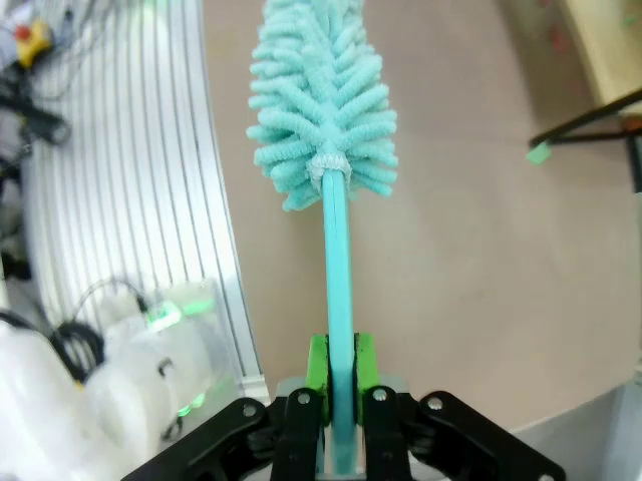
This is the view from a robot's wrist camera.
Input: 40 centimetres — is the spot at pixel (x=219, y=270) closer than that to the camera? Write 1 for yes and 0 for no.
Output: 0
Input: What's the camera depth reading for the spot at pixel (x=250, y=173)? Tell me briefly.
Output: Roughly 43.9 centimetres from the viewpoint.
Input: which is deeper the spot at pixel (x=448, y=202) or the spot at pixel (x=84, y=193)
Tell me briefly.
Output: Looks like the spot at pixel (x=84, y=193).
